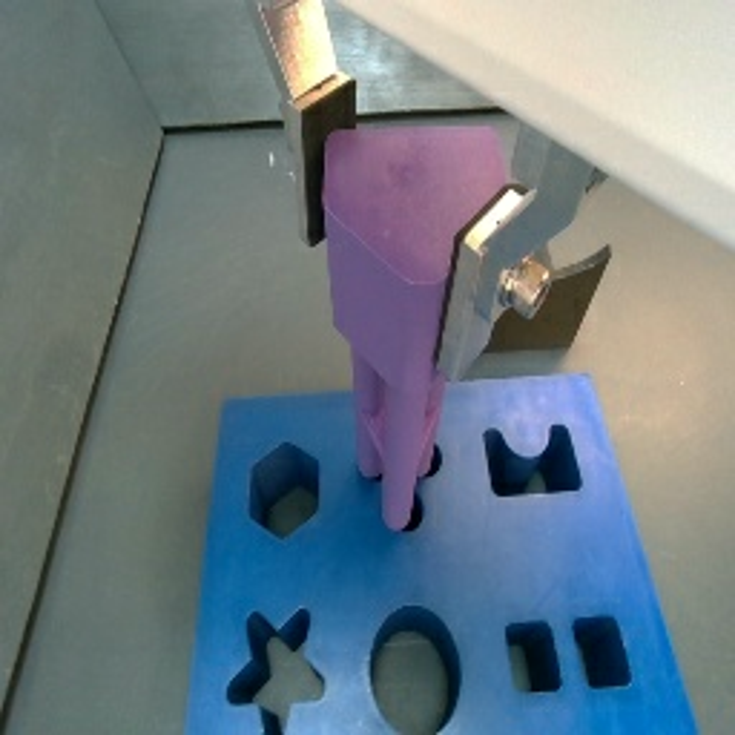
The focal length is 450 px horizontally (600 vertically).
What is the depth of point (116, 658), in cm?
26.3
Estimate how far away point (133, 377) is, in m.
0.349
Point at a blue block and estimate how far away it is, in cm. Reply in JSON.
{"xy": [561, 575], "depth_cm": 22.6}
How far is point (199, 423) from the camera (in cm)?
32.9
